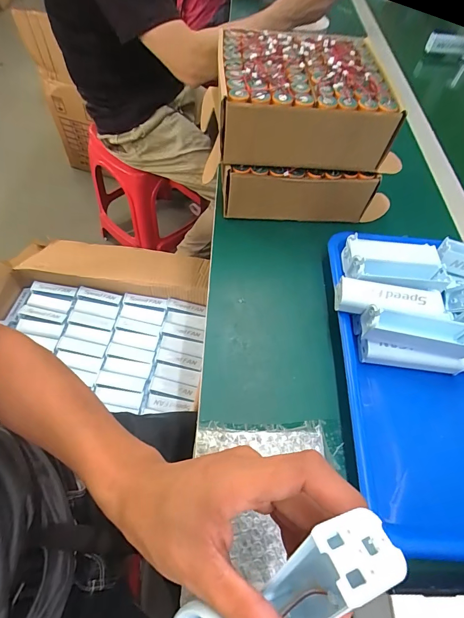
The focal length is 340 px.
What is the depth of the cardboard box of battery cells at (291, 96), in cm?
41.2
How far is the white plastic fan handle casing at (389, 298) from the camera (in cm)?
35.0
